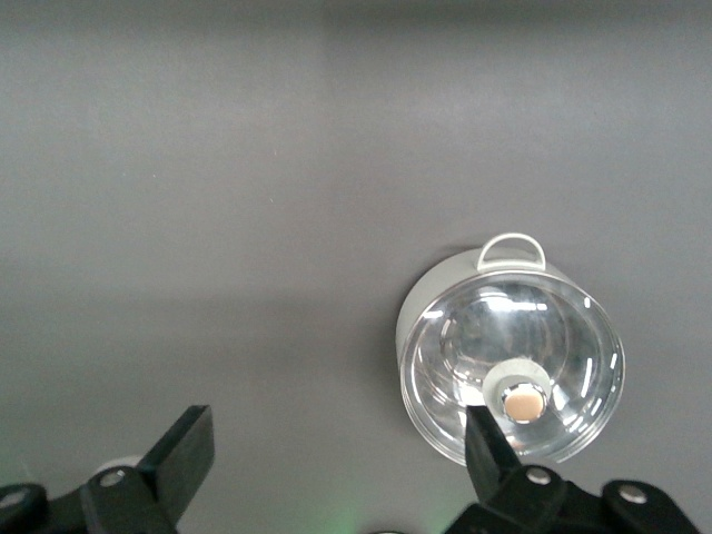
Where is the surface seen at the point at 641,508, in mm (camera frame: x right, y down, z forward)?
(60, 51, 91)

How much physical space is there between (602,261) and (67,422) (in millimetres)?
827

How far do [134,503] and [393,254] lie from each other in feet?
1.633

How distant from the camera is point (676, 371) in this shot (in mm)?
585

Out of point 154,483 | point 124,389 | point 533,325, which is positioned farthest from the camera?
point 124,389

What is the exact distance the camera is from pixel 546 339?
1.780 ft

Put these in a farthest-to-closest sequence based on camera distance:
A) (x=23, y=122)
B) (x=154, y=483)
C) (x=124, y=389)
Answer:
(x=124, y=389), (x=23, y=122), (x=154, y=483)

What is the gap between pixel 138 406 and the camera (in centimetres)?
65.8

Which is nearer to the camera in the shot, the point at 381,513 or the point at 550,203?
the point at 550,203

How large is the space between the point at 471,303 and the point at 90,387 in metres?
0.583

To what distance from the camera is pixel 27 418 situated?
2.218 feet

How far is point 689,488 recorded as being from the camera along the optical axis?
2.035ft

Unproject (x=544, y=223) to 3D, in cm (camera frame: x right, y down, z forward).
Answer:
(24.1, -5.9, 55.7)

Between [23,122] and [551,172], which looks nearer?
[551,172]

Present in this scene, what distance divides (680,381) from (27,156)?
953 millimetres

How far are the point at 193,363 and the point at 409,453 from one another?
350 millimetres

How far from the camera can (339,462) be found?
65.3 centimetres

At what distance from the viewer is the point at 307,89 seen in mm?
544

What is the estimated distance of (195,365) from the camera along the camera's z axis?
0.637 metres

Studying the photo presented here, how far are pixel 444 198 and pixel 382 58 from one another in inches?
7.50

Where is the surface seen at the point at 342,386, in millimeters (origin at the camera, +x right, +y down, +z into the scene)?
(-24, 171, 626)

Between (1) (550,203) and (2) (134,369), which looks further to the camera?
(2) (134,369)

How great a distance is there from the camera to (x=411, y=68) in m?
0.530
